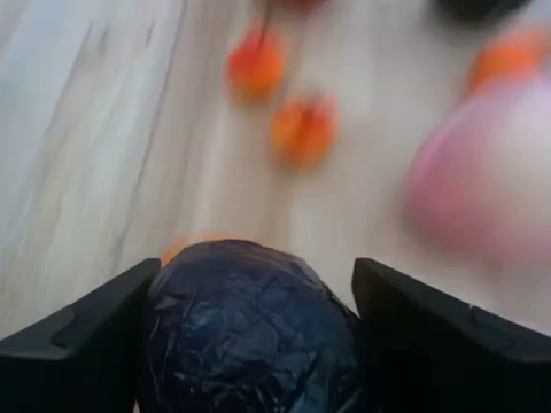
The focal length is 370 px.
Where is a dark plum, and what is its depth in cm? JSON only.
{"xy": [250, 333], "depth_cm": 7.4}
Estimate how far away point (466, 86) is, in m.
0.22
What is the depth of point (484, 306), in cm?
16.5
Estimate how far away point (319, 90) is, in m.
0.21
